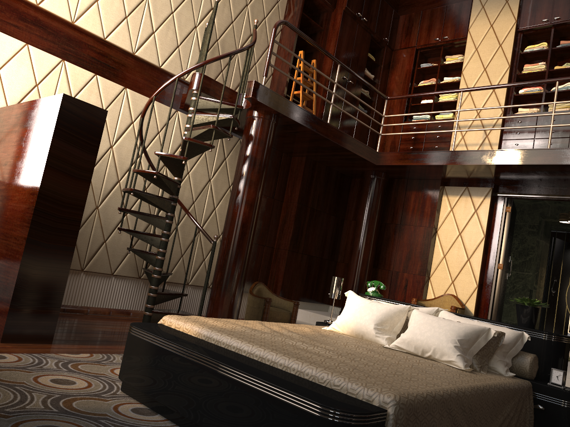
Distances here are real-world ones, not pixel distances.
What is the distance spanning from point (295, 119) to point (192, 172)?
126 centimetres

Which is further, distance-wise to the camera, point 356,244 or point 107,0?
point 356,244

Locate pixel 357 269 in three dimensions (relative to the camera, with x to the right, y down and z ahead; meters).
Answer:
(0.92, 0.71, 6.25)

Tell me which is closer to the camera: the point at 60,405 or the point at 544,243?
the point at 60,405

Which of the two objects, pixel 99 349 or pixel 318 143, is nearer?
pixel 99 349

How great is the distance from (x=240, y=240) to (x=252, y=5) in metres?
2.94

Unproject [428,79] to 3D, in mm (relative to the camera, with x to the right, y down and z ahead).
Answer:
(2074, -1930, 7117)

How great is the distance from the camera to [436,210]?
20.1ft

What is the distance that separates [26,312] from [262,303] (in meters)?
2.53

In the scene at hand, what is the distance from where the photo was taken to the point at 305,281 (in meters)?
6.44

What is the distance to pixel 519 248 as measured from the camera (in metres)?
6.98

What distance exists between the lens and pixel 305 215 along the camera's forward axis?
6.36 meters

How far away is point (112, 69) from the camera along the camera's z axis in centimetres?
468

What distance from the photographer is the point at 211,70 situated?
542cm

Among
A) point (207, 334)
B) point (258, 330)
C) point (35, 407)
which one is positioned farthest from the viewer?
point (258, 330)

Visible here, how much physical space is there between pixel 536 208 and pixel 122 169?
5569 mm

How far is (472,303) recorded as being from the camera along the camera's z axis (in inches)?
224

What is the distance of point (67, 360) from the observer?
9.13ft

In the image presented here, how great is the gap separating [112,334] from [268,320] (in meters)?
1.82

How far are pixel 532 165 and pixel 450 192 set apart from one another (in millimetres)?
1332

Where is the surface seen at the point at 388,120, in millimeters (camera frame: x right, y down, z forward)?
(1479, -1328, 7033)

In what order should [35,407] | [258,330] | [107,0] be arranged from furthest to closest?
[107,0] → [258,330] → [35,407]

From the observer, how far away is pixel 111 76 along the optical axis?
15.4 ft
